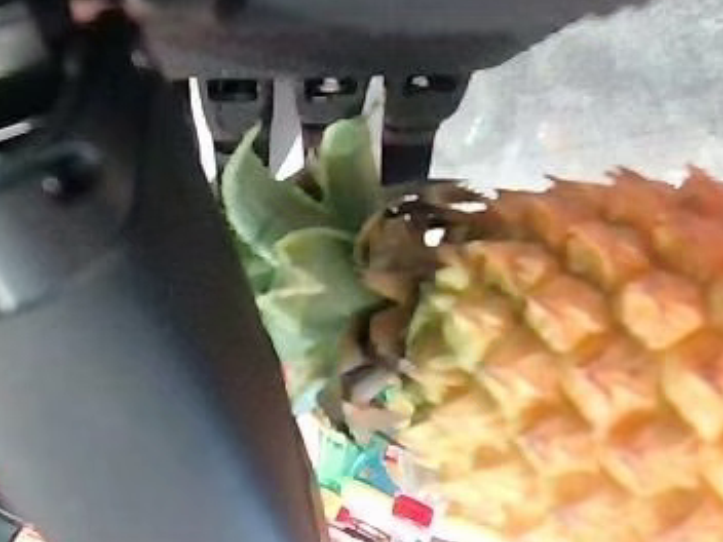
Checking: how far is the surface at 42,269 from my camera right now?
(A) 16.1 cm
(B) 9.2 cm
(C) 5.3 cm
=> C
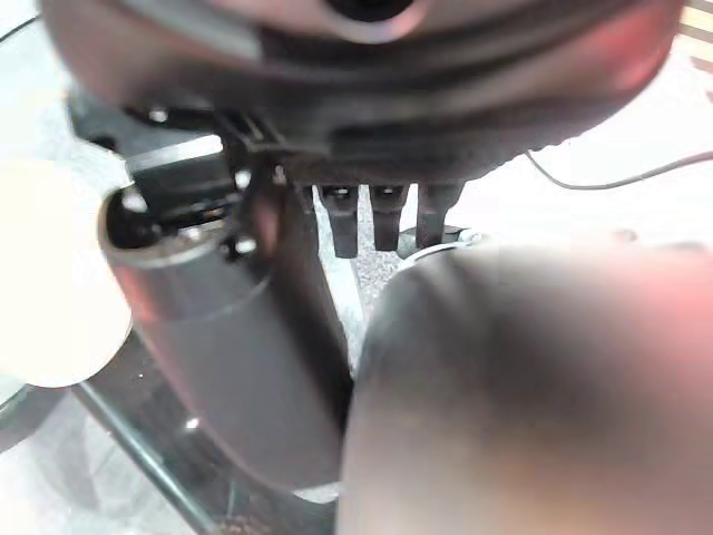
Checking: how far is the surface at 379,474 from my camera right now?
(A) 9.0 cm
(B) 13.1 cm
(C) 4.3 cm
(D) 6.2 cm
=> D
